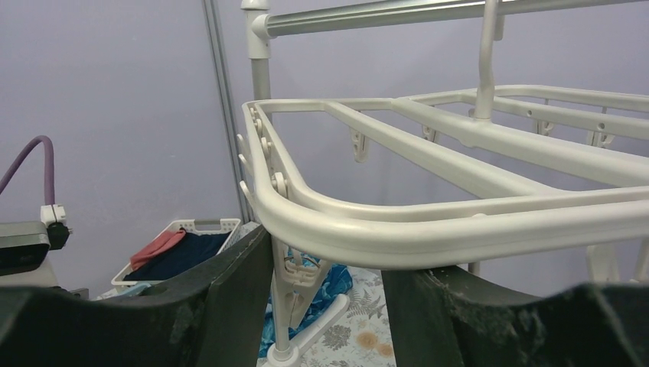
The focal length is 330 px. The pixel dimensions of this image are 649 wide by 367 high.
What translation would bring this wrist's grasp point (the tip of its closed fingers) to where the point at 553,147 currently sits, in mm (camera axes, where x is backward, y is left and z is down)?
(-57, -143, -43)

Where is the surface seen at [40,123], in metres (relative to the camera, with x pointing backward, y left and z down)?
(-0.692, 0.608, -0.135)

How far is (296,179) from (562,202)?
3.77 inches

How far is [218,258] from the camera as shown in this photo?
99mm

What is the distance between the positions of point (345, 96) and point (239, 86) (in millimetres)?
369

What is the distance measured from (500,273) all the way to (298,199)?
629mm

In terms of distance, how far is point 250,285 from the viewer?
0.339 feet

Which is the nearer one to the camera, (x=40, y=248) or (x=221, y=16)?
(x=40, y=248)

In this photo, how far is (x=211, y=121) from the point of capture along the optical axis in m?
0.98

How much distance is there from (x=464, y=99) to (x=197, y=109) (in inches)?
30.95

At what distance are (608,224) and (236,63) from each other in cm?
97.4

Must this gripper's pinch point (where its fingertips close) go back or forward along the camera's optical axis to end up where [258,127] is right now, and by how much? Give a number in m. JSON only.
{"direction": "forward", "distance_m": 0.089}

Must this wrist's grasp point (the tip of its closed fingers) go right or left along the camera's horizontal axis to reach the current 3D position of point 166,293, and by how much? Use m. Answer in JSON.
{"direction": "left", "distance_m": 0.034}

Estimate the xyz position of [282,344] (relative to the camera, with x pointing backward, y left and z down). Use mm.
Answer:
(-557, 76, 266)

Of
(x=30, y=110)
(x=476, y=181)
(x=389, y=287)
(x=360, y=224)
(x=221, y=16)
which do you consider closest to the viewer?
(x=360, y=224)

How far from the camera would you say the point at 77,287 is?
2.641 feet

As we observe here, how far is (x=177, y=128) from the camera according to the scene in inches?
35.95

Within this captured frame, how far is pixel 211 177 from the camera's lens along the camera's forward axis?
102.2 cm

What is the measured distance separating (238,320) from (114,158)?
88.3cm

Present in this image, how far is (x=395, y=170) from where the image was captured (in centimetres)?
71.4

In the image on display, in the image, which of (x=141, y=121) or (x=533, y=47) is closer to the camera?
(x=533, y=47)

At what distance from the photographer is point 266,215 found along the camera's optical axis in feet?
0.37

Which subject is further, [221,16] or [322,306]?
[221,16]

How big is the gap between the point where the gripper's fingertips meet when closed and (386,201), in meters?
0.62

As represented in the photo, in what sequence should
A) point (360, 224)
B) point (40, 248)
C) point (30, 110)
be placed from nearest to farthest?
point (360, 224)
point (40, 248)
point (30, 110)

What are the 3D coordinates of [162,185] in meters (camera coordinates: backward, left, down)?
(-0.913, 0.457, -0.006)

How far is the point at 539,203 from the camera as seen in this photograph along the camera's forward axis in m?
0.11
